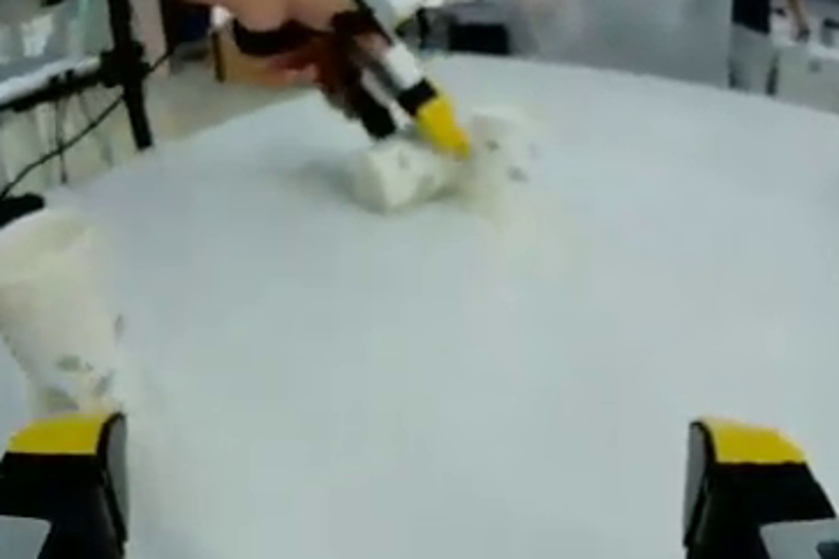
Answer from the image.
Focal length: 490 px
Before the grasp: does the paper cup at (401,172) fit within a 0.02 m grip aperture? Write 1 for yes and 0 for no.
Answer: 0
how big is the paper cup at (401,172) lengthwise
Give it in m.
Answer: 0.081 m
